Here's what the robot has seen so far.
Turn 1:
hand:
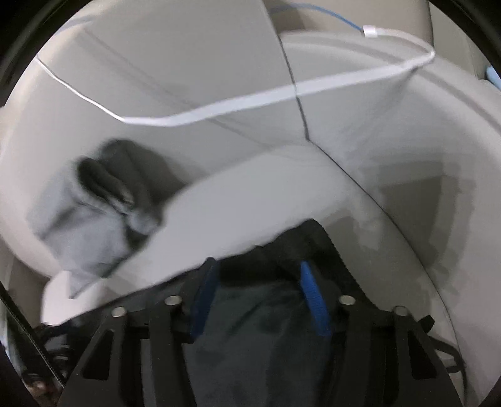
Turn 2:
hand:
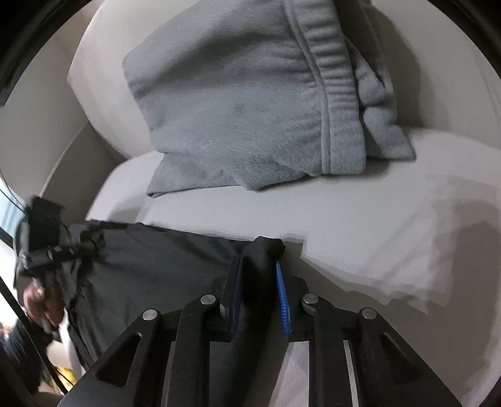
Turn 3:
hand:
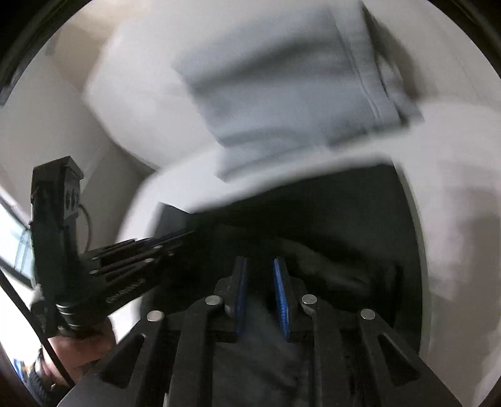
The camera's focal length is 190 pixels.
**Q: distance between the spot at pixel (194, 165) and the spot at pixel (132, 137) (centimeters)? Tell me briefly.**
About 25.5 cm apart.

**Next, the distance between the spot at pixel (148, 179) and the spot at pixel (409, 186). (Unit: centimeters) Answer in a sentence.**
It comes to 63.9 cm.

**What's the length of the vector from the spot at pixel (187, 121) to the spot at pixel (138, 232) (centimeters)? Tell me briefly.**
About 27.8 cm, straight-line.

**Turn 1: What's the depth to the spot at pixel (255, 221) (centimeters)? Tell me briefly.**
24.0 cm.

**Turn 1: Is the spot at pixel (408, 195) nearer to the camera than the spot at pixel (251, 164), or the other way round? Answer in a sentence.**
It looks like the spot at pixel (408, 195) is nearer.

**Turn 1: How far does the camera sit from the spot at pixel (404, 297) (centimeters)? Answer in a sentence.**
It's 13.9 cm away.

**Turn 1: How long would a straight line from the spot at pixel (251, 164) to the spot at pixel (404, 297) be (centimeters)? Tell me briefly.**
28.7 cm

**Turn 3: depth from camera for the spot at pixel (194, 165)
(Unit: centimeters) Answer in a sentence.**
It's about 40.3 cm away.

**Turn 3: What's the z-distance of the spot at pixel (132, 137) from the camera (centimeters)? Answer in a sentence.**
It's about 44.9 cm away.

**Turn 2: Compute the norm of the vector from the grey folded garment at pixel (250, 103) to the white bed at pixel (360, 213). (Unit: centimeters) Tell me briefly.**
Approximately 12.4 cm.

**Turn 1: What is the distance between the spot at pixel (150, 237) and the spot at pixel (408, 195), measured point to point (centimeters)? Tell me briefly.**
roughly 34.7 cm

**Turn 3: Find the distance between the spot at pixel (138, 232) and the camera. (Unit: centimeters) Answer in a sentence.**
The spot at pixel (138, 232) sits about 39.7 cm away.

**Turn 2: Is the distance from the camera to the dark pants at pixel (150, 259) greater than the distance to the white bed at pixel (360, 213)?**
yes

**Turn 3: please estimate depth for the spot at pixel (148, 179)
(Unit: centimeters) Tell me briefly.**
Depth: 54.6 cm.

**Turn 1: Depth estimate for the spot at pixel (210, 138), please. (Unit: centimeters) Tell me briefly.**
Close to 30.7 cm.

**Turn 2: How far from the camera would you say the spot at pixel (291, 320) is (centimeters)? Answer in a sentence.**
It's 6.7 cm away.

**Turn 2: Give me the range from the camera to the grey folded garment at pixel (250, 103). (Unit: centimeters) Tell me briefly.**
14.5 cm or so.

